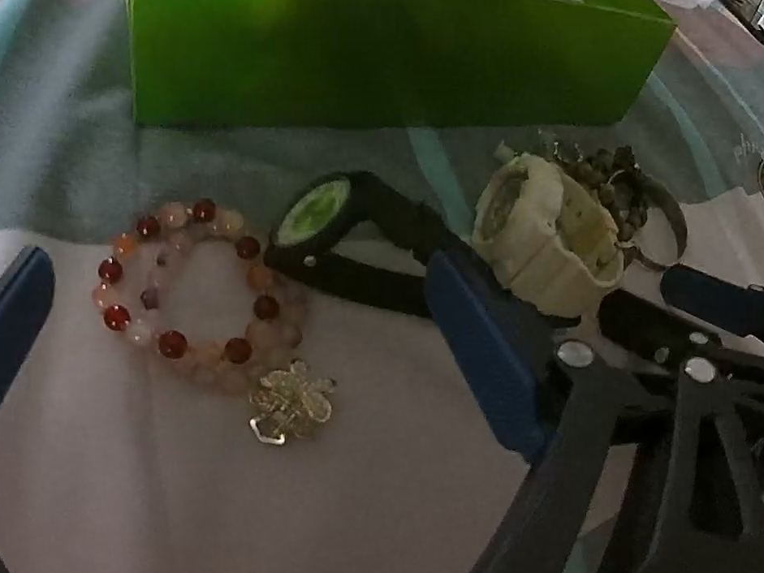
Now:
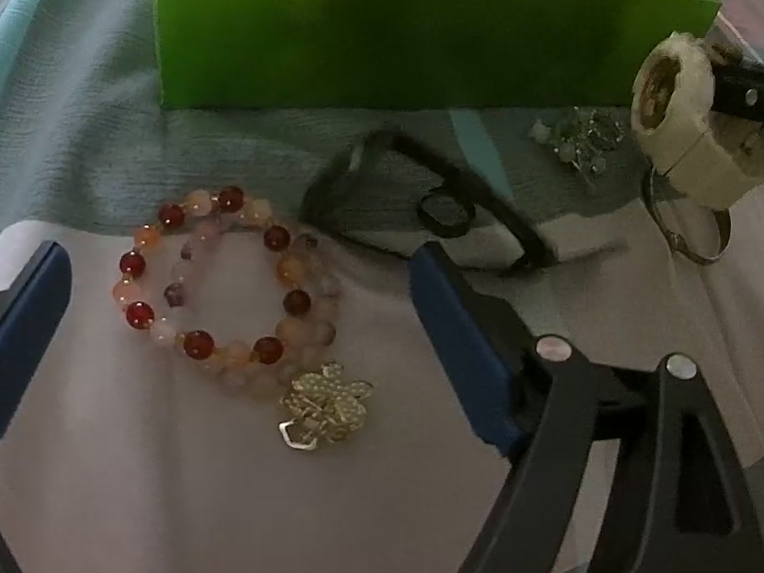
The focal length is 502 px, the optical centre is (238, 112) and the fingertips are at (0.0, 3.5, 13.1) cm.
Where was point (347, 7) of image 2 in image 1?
[314, 31]
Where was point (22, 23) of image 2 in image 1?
[0, 42]
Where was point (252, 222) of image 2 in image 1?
[224, 233]
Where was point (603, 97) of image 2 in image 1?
[562, 117]
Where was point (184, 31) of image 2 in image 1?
[159, 53]
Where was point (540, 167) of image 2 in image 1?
[497, 183]
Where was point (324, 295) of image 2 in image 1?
[291, 301]
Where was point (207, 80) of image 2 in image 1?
[180, 99]
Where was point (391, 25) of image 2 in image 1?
[355, 48]
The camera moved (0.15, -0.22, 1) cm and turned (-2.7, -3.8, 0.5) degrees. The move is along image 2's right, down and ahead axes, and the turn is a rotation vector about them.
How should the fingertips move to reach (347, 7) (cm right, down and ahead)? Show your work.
Match in image 1: (314, 31)
Lens distortion: small
Corrected for the turn = (314, 31) rotated by (2.7, 3.8, -0.5) degrees = (348, 5)
Shift in y = 5 - 7 = -2 px, too small to triangulate
Depth by eye ≈ 15.9 cm
Right of the camera = (x - centre x) · depth / focal length = (347 - 238) · 15.9 / 502 = 3.5 cm
Down from the camera = (y - centre y) · depth / focal length = (7 - 112) · 15.9 / 502 = -3.3 cm
From the fingertips = (right, down, depth) - fingertips = (3.5, -3.3, 15.9) - (0.0, 3.5, 13.1) = (3.5, -6.8, 2.8) cm
Would closing now pinch that exact spot? no
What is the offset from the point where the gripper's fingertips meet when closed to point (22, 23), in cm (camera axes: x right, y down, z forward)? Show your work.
Match in image 1: (0, 42)
Lens distortion: too large to triangulate
Depth by eye ≈ 20.8 cm
Right of the camera ≈ -9.7 cm
Down from the camera ≈ -4.0 cm
From the fingertips = (right, down, depth) - fingertips = (-9.7, -4.0, 20.8) - (0.0, 3.5, 13.1) = (-9.7, -7.5, 7.7) cm
Would closing now pinch that exact spot? no
